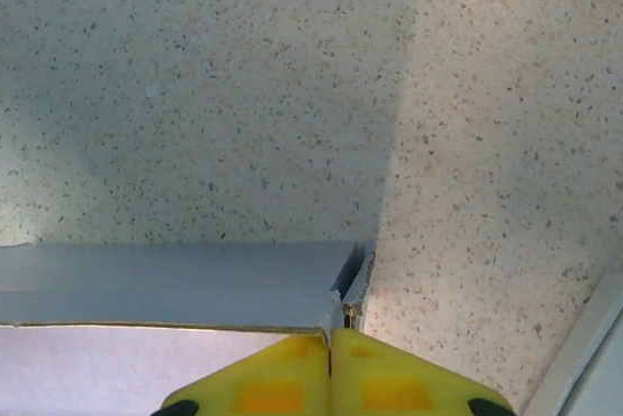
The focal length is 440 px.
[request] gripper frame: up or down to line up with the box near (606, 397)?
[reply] You'd move down.
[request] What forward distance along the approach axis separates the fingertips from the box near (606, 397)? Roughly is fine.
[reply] The box near (606, 397): 2 inches.
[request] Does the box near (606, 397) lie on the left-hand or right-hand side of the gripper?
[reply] It's right for the box near (606, 397).
